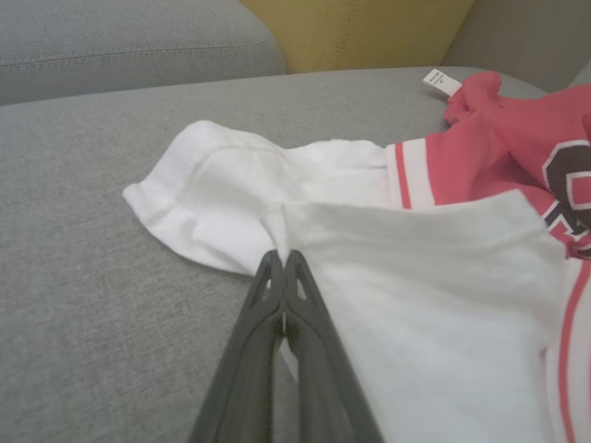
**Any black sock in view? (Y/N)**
N

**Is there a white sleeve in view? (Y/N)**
Y

